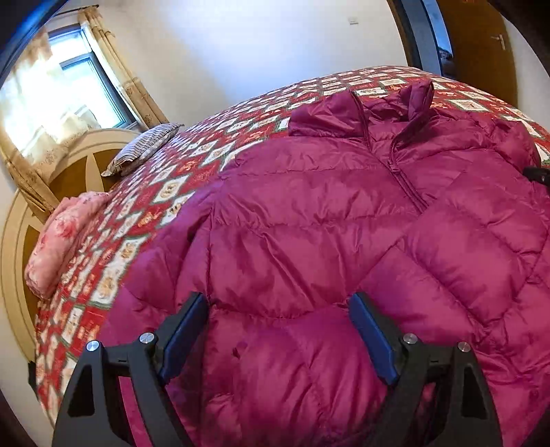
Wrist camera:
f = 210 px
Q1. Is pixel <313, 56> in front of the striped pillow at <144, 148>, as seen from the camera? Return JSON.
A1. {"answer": false}

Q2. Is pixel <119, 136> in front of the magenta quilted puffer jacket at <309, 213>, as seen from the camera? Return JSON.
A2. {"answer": false}

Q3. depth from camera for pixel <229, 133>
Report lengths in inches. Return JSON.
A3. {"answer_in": 21.7}

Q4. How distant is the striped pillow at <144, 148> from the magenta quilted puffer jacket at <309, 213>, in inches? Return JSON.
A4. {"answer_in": 53.7}

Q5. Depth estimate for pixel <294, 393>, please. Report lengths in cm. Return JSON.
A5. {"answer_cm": 6.9}

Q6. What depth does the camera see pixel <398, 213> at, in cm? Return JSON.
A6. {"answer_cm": 12.4}

